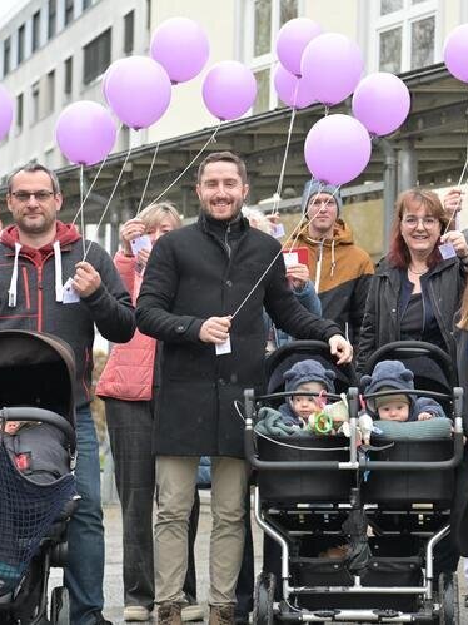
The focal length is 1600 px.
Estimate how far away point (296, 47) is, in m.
8.773
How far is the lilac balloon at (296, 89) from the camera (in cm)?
902.3
